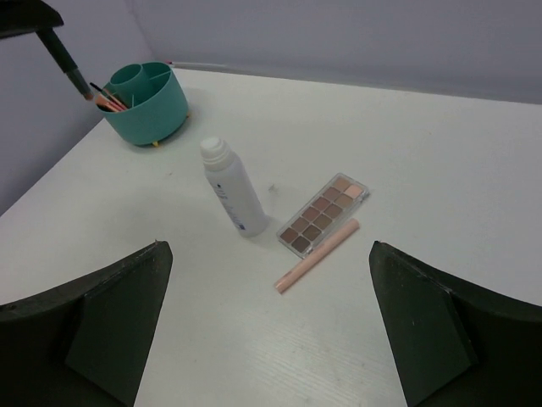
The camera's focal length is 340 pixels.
What does the white bottle at (226, 175) measure across?
=> 4.1 cm
Could you tell me whether the round teal divided tub at (147, 86) would fit into a gap 30 cm wide? (Y/N)
=> Y
In terms of distance to the camera, which is greater: the pinkish-brown palette at (334, 203) or the white bottle at (226, 175)?
=> The pinkish-brown palette
